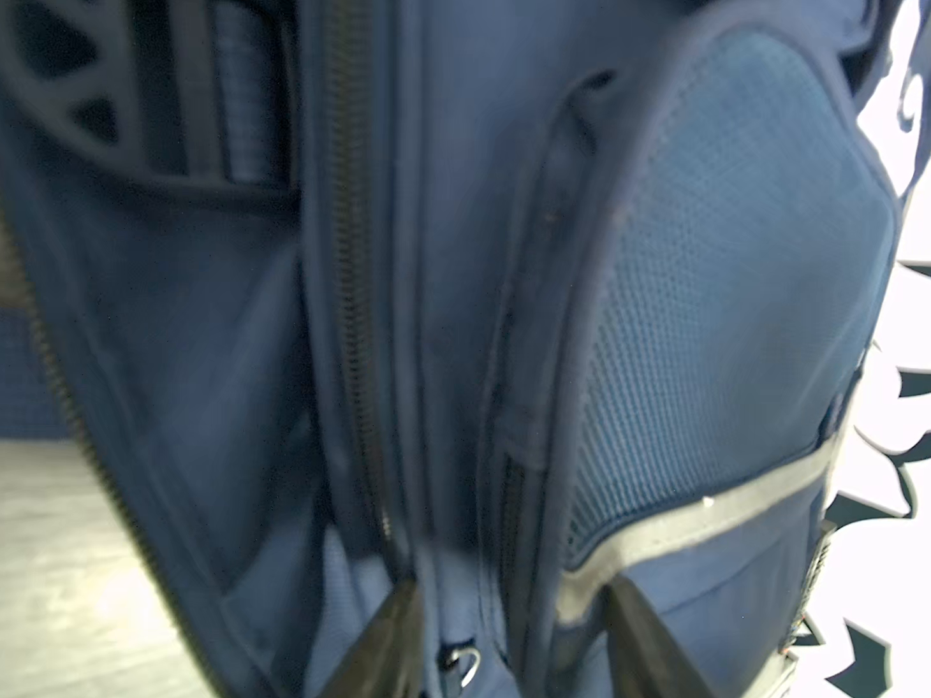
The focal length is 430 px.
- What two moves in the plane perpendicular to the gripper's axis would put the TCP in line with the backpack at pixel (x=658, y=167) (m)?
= right by 0.024 and up by 0.084
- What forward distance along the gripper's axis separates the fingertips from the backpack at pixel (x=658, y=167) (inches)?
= 0.5
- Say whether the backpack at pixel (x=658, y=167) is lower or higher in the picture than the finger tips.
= higher
